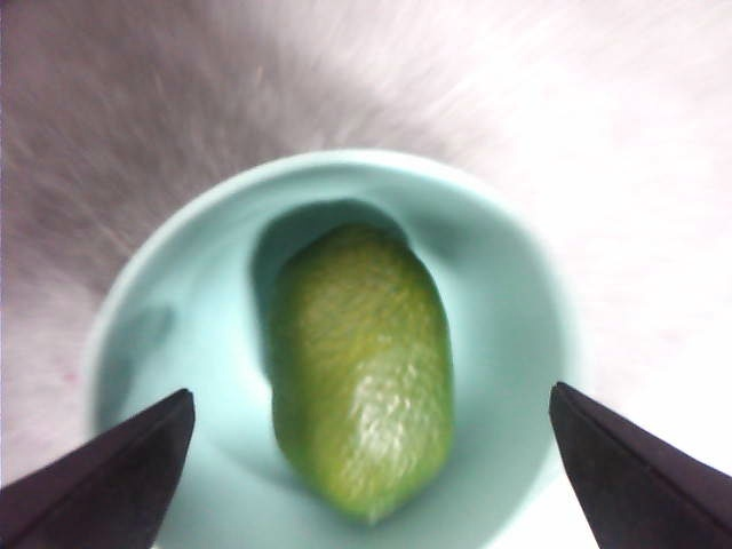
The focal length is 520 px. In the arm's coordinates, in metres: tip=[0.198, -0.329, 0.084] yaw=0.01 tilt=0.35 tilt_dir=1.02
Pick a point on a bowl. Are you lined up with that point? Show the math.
Bowl: pixel (503, 297)
Where the gripper would land: (368, 384)
Gap right in the picture ≈ 0.051 m
Gap up in the picture ≈ 0.018 m
Picture right, in the arm's axes = (cos(yaw), sin(yaw)) = (cos(0.01), sin(0.01)) = (1.000, 0.010)
Picture up, in the arm's axes = (-sin(yaw), cos(yaw)) = (-0.010, 1.000)
Move = gap right × picture right + gap up × picture up = 0.051 × (1.000, 0.010) + 0.018 × (-0.010, 1.000) = (0.051, 0.019) m
Target = tip + move = (0.198, -0.329) + (0.051, 0.019) = (0.249, -0.310) m
Length of the move = √(0.051² + 0.019²) = 0.054 m
Lined up (within 0.02 m)? 0.054 ≥ 0.02, so no
